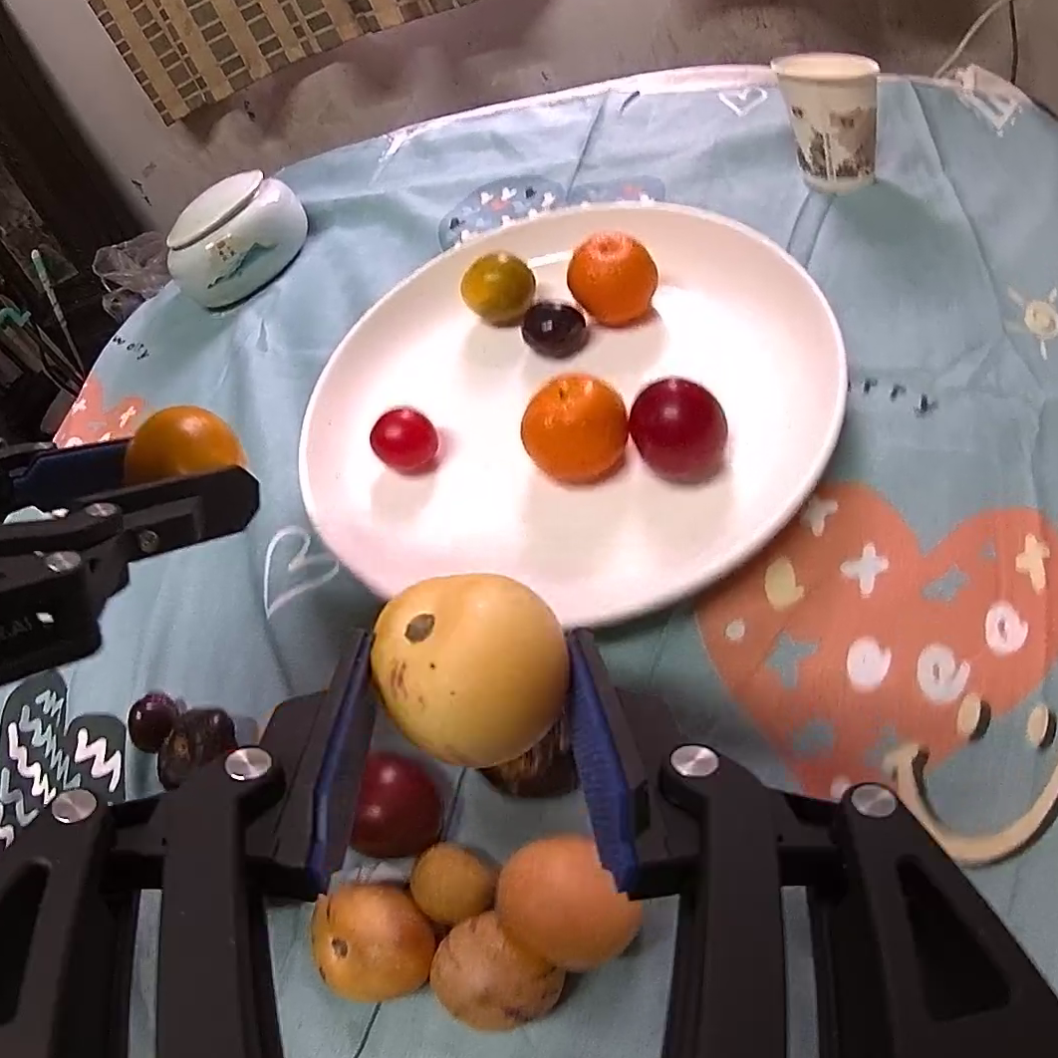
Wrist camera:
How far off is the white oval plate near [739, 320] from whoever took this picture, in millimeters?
266mm, roughly.
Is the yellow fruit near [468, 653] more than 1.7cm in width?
Yes
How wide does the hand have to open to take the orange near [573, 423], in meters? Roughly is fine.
Maybe 0.04m.
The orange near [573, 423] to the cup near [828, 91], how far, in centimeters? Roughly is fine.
They're about 27cm apart.
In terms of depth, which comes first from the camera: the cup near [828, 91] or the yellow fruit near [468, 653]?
The yellow fruit is the nearer one.
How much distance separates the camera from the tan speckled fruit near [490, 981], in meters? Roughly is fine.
The depth is 0.13m.
